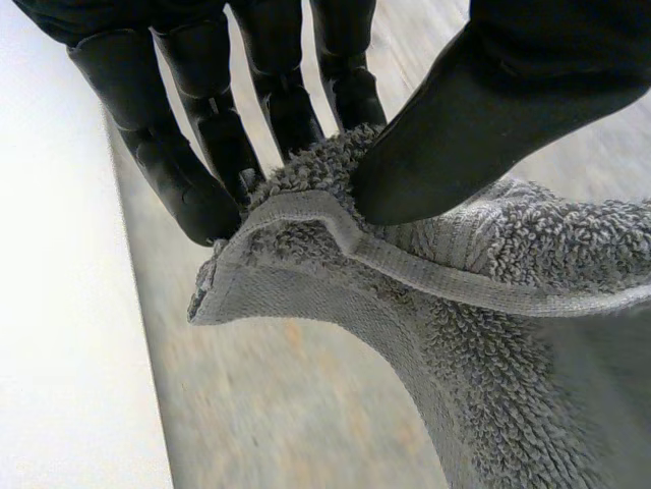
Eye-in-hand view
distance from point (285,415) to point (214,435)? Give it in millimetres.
105 mm

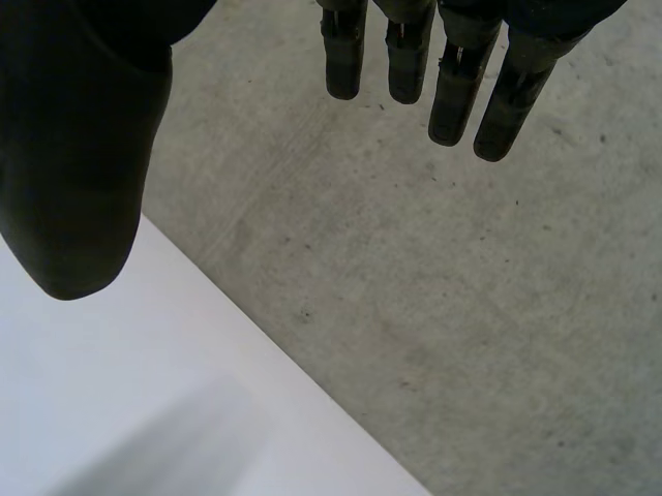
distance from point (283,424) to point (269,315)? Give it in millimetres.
219 mm

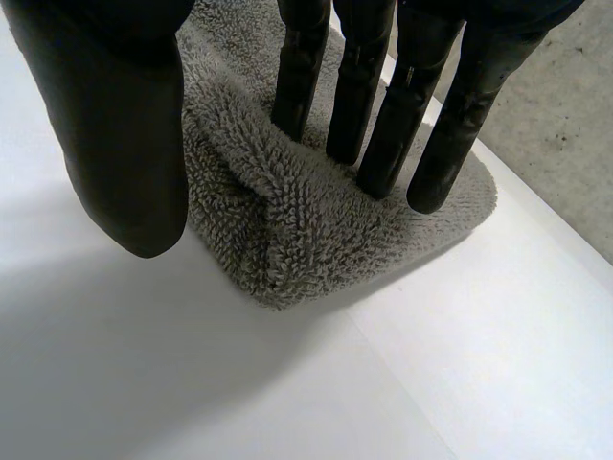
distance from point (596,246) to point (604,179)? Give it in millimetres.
96 mm

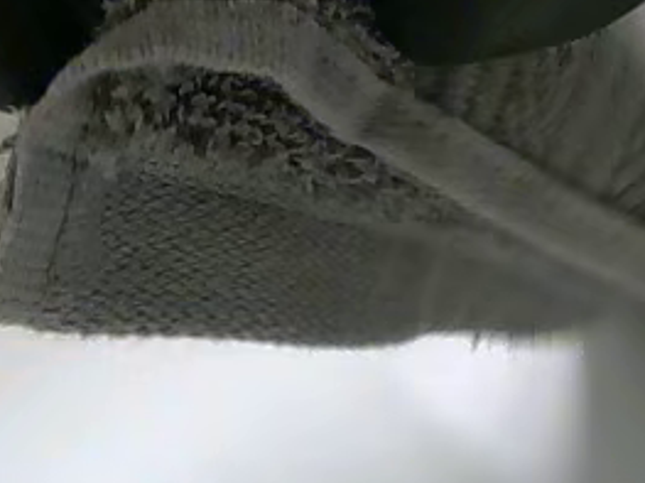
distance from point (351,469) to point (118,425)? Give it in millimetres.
137 mm

